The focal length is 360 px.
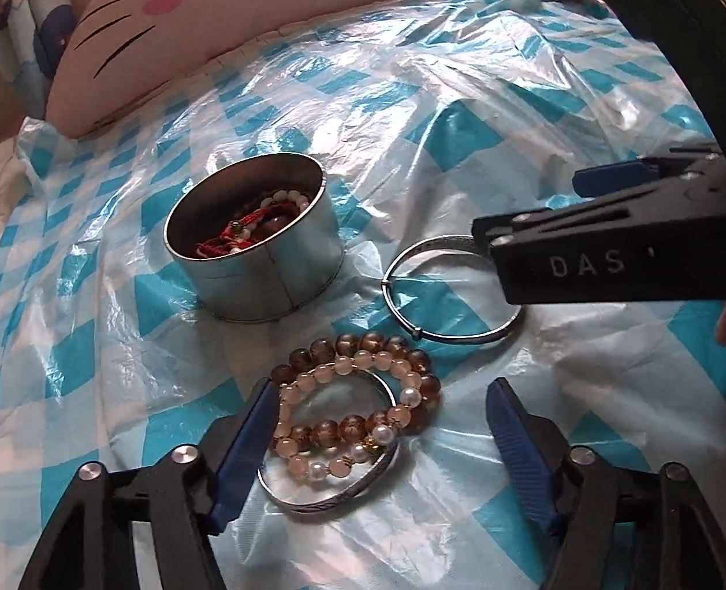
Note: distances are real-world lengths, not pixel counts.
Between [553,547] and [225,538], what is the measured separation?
4.15 inches

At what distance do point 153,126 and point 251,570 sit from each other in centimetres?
68.0

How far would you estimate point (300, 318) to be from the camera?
18.3 cm

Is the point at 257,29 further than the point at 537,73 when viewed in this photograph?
Yes

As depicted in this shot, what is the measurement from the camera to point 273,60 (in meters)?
0.537

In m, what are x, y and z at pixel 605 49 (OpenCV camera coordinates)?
(0.330, -0.340, 0.317)

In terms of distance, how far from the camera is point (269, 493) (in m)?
0.112

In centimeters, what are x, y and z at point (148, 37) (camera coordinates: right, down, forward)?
(-48.9, -57.0, 52.8)

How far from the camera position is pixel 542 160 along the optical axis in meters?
0.200

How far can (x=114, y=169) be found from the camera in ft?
1.445

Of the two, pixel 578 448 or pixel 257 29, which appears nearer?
pixel 578 448

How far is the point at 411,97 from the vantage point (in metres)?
0.274

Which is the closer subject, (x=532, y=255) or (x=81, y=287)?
(x=532, y=255)

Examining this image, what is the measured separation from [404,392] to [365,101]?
28.0 cm

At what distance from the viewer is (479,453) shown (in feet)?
0.354

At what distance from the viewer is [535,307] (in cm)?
13.7

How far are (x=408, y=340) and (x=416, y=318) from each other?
1.2 cm

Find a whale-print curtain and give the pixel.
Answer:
(30, 25)
